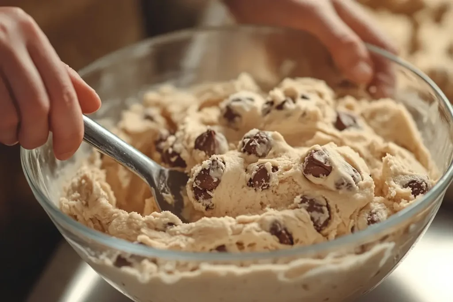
**Question:** Measure the straight-line distance from the metal spoon at column 140, row 167 to the chocolate chip at column 208, row 182.
[A] 0.048 m [B] 0.024 m
**Answer:** A

**Question:** depth of the chocolate chip at column 208, row 182
[A] 0.391 m [B] 0.787 m
**Answer:** A

**Question:** What is the distance between the camera and the metal spoon at column 140, row 167?
[A] 0.596 m [B] 0.418 m
**Answer:** B

**Question:** How far off is the pale cream dough at column 256, row 169 from whoever took this picture?
[A] 0.843 m [B] 0.392 m [C] 0.084 m [D] 0.182 m
**Answer:** B

**Question:** closer to camera: pixel column 322, row 258 or the spoon handle at column 117, row 149?
[A] pixel column 322, row 258 [B] the spoon handle at column 117, row 149
**Answer:** A

**Question:** If I drew a straight line from pixel column 322, row 258 to the spoon handle at column 117, row 149, how long would it be?
[A] 0.135 m [B] 0.050 m [C] 0.082 m [D] 0.224 m
**Answer:** A

**Question:** I need to know which of pixel column 216, row 237 and pixel column 279, row 122 is farther from the camera.
[A] pixel column 279, row 122 [B] pixel column 216, row 237
**Answer:** A

